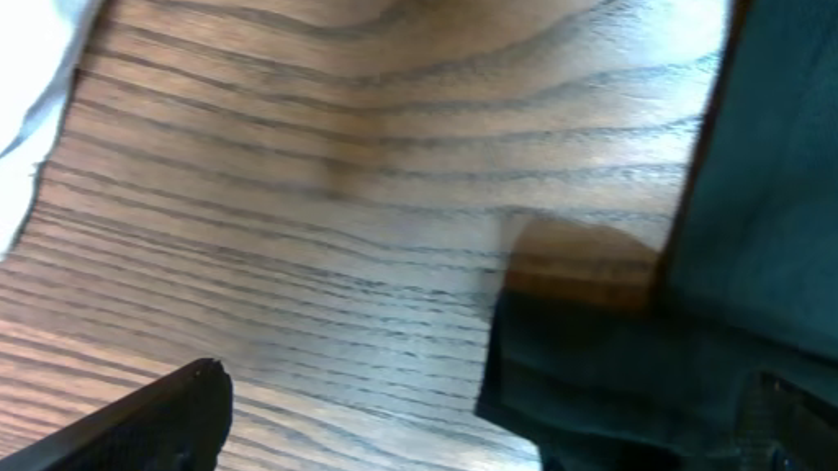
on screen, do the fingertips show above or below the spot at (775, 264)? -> The fingertips appear below the spot at (775, 264) in the image.
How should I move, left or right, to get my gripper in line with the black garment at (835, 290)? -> Right!
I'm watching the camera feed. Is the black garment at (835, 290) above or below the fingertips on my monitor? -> In the picture, the black garment at (835, 290) is above the fingertips.
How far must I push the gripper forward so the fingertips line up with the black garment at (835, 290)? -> Still 0.030 metres.
